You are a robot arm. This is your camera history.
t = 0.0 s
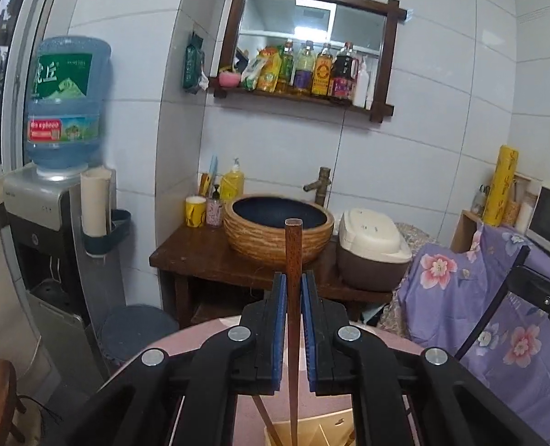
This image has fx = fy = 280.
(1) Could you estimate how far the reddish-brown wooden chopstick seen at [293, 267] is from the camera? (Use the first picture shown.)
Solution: About 11.6 cm.
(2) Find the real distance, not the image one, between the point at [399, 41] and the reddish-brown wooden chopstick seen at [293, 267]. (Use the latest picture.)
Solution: About 125.5 cm.
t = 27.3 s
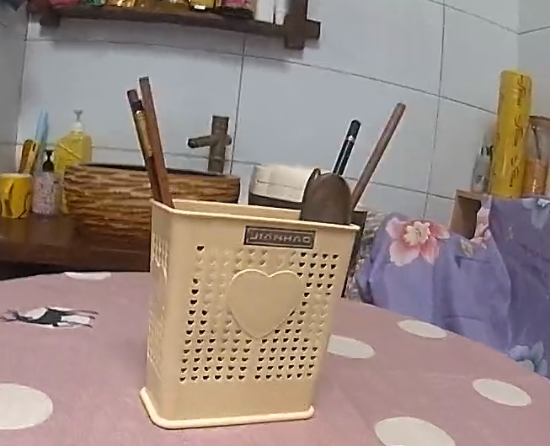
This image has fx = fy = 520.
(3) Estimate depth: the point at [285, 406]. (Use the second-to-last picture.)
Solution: About 42.6 cm.
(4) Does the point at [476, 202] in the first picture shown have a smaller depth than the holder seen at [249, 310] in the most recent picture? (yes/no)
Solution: No.
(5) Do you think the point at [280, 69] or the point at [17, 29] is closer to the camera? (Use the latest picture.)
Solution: The point at [17, 29].
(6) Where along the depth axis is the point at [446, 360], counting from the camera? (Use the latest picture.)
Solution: About 58.4 cm.
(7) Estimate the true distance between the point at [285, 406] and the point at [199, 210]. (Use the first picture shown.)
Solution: About 82.6 cm.
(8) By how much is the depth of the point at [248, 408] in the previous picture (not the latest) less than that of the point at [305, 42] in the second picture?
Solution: 97.7 cm.
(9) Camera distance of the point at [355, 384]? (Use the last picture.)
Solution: About 47.4 cm.
